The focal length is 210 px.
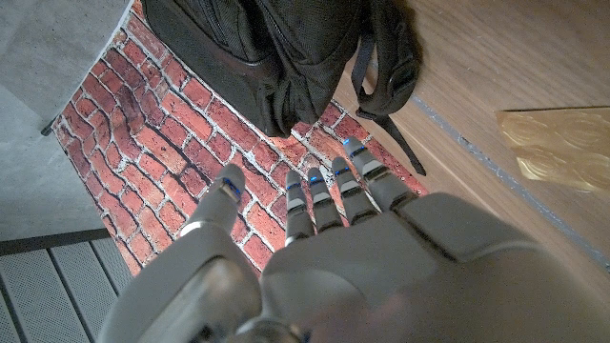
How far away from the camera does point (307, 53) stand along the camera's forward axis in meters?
0.165

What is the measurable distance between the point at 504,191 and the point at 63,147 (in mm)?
1324

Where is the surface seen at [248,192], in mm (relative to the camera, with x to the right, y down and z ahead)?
(-155, 44, 633)

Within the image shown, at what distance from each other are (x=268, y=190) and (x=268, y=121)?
355 millimetres

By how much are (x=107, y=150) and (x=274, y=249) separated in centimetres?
67.8

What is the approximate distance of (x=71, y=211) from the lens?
4.021 ft

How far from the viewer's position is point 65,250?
1.242 meters

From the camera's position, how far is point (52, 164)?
0.987m

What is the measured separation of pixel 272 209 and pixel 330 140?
24.4 cm

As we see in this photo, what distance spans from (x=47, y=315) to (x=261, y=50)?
5.218 feet

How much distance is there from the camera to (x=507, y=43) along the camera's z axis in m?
0.152

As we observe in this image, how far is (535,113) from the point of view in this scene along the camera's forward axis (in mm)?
169

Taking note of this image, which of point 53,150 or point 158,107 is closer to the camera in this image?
point 158,107

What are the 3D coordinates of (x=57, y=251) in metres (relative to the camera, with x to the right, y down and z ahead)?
(-1.382, 0.389, 1.210)

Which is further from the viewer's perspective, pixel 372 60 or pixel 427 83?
pixel 372 60

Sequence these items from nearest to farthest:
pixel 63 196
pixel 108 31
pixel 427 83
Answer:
1. pixel 427 83
2. pixel 108 31
3. pixel 63 196

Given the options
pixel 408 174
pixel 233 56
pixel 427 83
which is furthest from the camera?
pixel 408 174

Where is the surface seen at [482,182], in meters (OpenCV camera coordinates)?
(0.261, 0.007, 0.303)

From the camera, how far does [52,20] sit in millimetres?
700

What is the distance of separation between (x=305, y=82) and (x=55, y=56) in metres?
1.077

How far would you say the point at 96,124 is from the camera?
2.633ft

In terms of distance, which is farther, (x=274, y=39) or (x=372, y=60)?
(x=372, y=60)

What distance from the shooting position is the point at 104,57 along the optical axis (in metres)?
0.839
